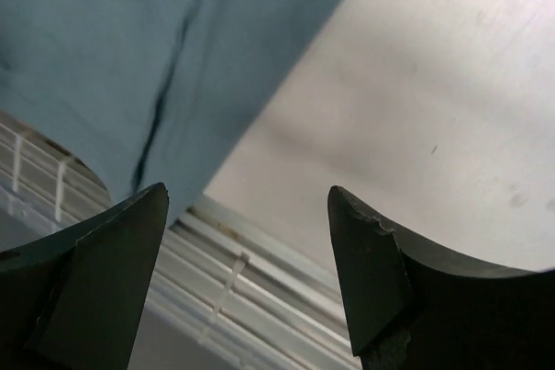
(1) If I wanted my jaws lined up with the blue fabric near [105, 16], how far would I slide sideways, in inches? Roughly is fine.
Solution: Approximately 4 inches left.
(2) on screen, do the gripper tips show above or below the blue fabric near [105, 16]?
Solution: In the 2D image, the gripper tips are below the blue fabric near [105, 16].
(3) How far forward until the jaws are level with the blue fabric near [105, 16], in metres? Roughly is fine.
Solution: 0.13 metres.
